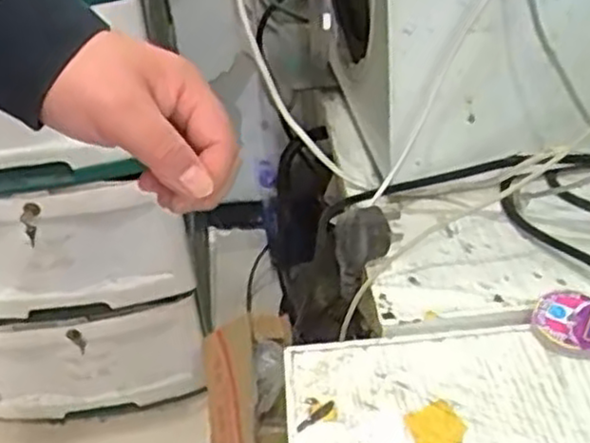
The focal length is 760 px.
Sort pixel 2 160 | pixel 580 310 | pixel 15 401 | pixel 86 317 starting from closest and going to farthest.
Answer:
pixel 580 310 → pixel 2 160 → pixel 86 317 → pixel 15 401

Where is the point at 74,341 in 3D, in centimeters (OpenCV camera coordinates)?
(-36.7, 20.0, 126.4)

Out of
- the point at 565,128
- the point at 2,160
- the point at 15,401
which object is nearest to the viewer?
the point at 565,128

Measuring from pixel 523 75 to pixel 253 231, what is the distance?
131.7cm

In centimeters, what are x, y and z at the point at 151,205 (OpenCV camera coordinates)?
(-21.1, -2.3, 111.3)

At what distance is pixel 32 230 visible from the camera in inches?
43.21

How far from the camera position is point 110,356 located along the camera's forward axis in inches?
51.03

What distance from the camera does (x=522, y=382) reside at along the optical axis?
43.5 cm

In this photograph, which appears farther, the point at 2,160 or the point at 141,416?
the point at 141,416

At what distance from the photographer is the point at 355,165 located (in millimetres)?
661

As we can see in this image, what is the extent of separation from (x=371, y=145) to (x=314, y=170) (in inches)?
24.10

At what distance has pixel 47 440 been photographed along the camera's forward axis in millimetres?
1414

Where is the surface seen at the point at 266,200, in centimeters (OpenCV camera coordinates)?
(-6.6, -4.9, 174.5)

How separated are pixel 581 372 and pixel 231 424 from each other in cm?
87.1

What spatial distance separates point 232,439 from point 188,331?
7.66 inches

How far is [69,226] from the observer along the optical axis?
109.9 centimetres

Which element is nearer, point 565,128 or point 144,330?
point 565,128

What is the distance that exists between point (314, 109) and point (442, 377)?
14.99 inches

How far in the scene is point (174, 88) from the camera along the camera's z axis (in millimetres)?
405

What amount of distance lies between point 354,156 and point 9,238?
65.3cm

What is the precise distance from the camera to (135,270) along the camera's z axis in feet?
3.824

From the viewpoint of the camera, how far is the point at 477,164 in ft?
1.710

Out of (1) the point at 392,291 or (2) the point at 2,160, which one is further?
(2) the point at 2,160
